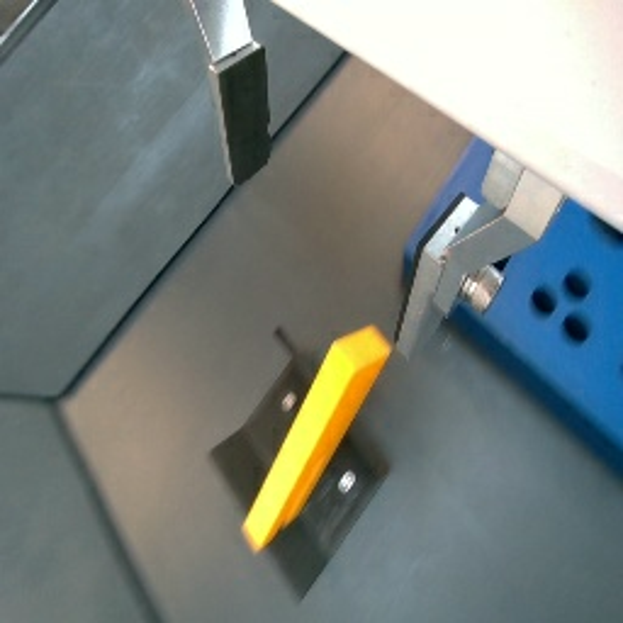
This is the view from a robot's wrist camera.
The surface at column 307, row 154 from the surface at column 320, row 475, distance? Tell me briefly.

Around 26.4 cm.

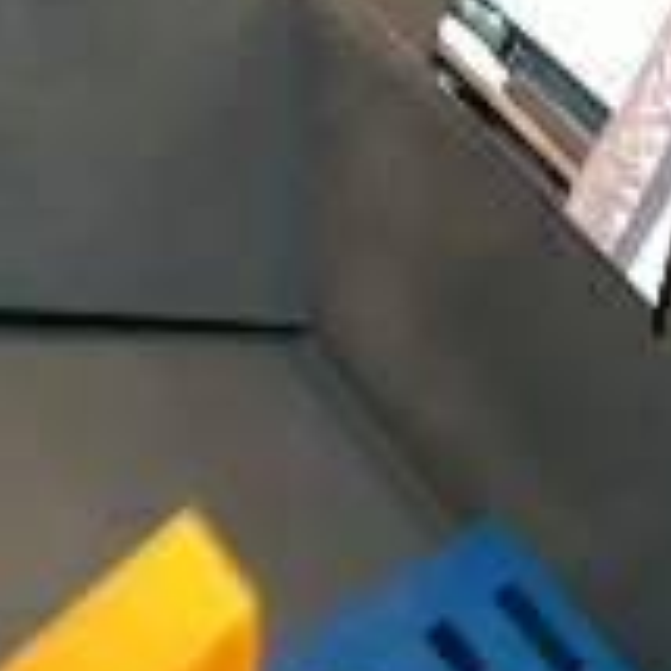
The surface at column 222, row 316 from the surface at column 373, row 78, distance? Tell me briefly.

Around 16.8 cm.

